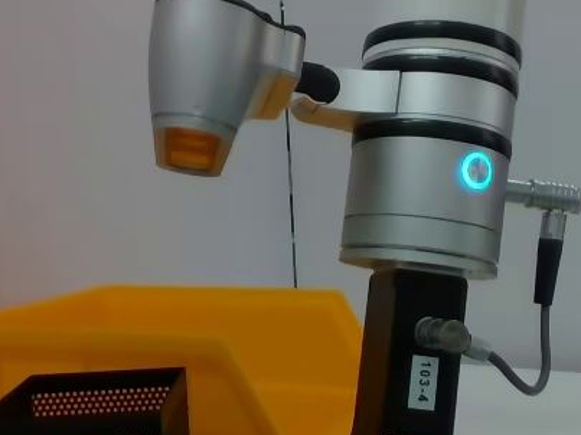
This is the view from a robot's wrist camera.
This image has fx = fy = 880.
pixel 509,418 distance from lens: 25.6in
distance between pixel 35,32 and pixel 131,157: 4.9in
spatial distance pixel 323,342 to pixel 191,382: 4.9in
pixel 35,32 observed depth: 24.0in
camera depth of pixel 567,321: 31.5in
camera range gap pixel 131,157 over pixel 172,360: 10.6in
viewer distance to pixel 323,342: 20.8in
